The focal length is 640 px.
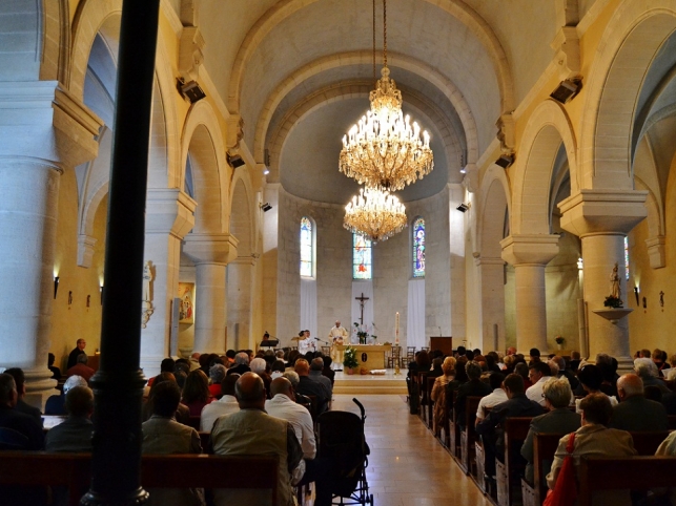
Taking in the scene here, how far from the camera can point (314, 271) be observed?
25.2 m

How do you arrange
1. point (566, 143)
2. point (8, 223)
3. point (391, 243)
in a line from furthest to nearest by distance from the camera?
point (391, 243)
point (566, 143)
point (8, 223)

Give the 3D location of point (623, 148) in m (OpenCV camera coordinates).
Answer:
(4.46, -1.63, 9.99)

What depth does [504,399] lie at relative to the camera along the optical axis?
640 centimetres

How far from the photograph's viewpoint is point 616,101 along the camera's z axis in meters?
9.80

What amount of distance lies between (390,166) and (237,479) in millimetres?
9207

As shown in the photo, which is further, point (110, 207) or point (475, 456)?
point (475, 456)

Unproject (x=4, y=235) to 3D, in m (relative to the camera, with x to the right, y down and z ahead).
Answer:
(-2.92, -0.15, 5.66)

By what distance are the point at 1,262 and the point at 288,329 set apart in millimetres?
17338

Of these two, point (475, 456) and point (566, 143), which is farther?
point (566, 143)

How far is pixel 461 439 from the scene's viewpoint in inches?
308

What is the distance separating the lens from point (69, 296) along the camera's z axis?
14641 millimetres

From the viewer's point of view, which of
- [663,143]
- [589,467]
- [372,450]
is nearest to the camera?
[589,467]

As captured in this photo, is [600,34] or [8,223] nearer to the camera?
[8,223]

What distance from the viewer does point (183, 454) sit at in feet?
12.2

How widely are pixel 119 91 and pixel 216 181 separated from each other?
1131 centimetres

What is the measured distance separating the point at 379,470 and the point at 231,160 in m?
8.76

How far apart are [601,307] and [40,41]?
843 cm

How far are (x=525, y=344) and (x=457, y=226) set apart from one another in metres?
7.19

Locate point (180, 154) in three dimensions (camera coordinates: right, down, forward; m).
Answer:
(-2.58, -1.61, 10.56)

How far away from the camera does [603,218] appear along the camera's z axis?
9.96 m

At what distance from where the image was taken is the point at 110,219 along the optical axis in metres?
2.37

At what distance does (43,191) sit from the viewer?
5880 mm
